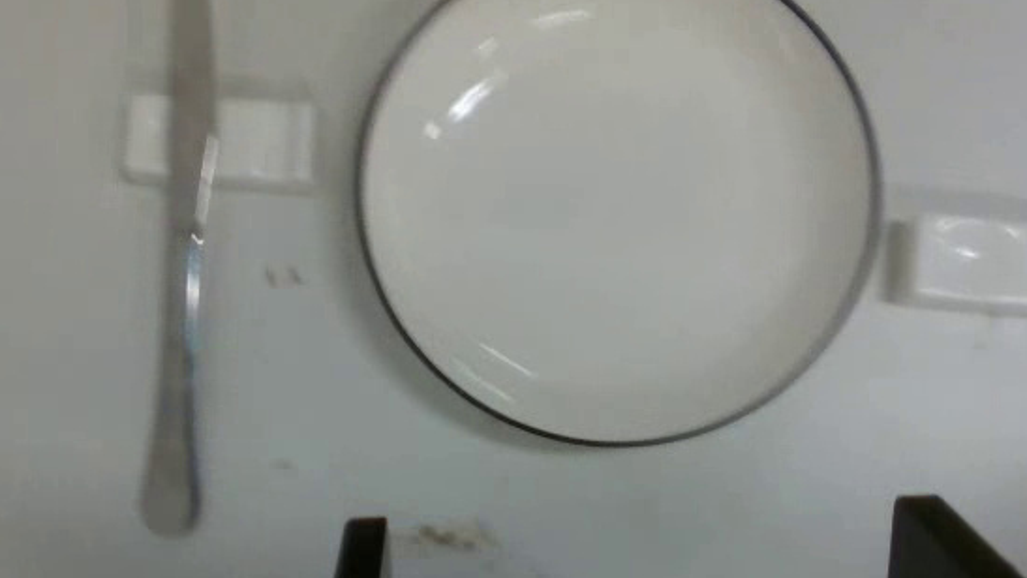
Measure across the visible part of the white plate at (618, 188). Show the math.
Real size ≈ 18.6 cm
Edges: (359, 200), (877, 200)
Apparent size = 877 - 359 = 518 px
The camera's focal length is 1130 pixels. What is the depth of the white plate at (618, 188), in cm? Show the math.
Distance = focal length · real size / apparent size = 1130 · 18.6 / 518 = 40.6 cm
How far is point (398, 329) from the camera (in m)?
0.41
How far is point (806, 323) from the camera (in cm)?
40.7
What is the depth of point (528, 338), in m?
0.42
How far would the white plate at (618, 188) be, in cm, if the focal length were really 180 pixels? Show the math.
Distance = focal length · real size / apparent size = 180 · 18.6 / 518 = 6.5 cm
